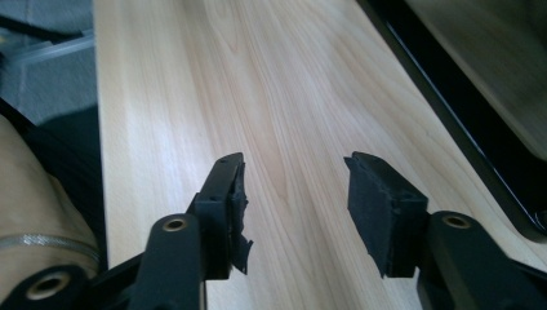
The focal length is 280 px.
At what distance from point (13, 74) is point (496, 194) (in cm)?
163.1

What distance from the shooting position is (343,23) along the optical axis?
0.252m

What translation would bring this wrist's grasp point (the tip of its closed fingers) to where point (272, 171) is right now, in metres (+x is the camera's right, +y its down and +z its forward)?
(-0.009, 0.005, 0.083)

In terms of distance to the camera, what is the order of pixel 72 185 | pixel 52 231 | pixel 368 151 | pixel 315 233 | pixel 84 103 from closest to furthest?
pixel 315 233
pixel 368 151
pixel 52 231
pixel 72 185
pixel 84 103

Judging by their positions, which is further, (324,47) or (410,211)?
(324,47)

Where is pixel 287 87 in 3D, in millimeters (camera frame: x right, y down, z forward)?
(11, -55, 226)

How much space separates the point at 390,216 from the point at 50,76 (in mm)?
1471

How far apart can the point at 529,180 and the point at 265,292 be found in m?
0.174

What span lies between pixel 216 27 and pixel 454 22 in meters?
0.213

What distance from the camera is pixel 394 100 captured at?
0.698 ft

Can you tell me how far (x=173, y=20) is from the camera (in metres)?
0.276

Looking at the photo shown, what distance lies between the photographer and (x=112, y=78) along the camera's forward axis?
0.249 metres

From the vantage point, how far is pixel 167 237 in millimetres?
63

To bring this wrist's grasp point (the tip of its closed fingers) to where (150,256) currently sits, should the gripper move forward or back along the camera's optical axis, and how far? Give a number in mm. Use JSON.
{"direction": "back", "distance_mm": 55}

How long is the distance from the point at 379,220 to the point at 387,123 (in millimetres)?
144

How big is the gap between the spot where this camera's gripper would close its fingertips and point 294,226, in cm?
7.6

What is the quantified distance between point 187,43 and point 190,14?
0.039 meters

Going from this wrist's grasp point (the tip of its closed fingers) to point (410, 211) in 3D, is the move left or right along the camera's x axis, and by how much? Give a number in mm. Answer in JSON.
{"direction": "right", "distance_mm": 26}

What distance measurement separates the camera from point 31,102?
1.097 meters

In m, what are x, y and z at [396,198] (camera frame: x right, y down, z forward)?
(0.031, 0.011, 0.071)

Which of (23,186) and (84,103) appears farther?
(84,103)

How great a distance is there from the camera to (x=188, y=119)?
22.2cm

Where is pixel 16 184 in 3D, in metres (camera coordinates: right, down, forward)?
(-0.209, 0.024, 0.227)

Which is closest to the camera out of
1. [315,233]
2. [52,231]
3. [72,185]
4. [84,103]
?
[315,233]

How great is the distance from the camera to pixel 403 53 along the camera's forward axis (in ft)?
0.733

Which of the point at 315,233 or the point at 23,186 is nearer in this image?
the point at 315,233

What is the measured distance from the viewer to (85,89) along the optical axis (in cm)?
109.5
